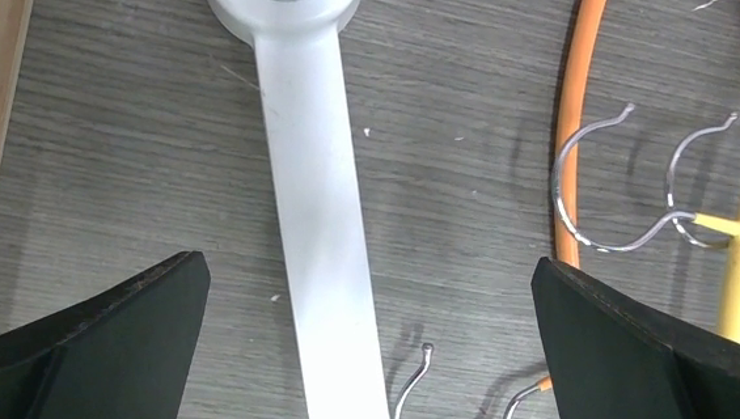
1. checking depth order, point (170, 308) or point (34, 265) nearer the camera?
point (170, 308)
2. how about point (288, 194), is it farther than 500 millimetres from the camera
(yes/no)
No
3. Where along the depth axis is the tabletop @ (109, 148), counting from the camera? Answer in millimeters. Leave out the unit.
207
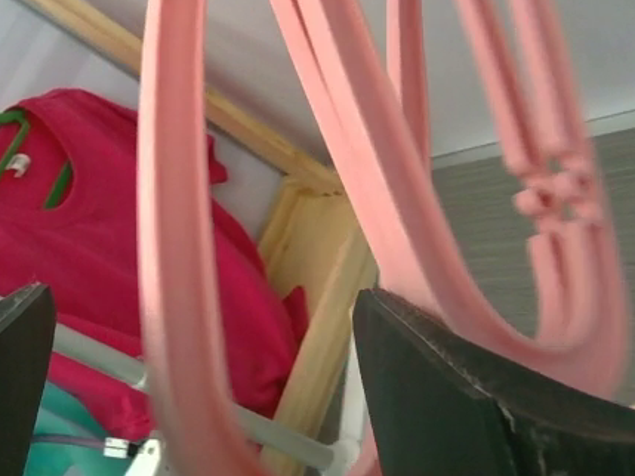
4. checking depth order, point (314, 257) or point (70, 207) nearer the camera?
point (70, 207)
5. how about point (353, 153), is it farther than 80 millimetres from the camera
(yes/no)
Yes
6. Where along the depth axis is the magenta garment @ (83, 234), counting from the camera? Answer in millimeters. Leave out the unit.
651
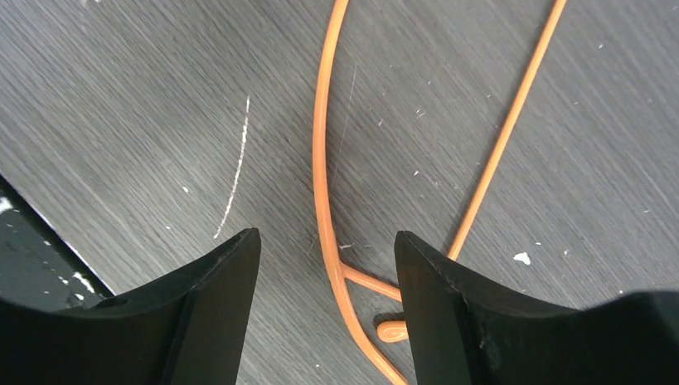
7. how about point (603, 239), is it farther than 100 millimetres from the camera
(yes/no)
Yes
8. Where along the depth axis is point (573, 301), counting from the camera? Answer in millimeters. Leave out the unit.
212
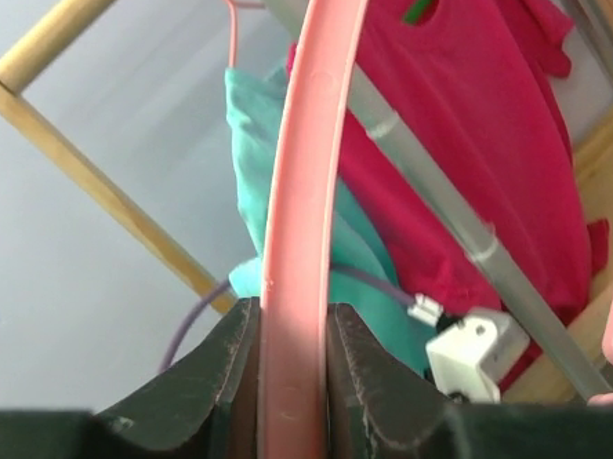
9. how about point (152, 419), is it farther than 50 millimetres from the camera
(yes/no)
Yes
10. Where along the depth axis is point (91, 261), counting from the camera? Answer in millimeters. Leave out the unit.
654
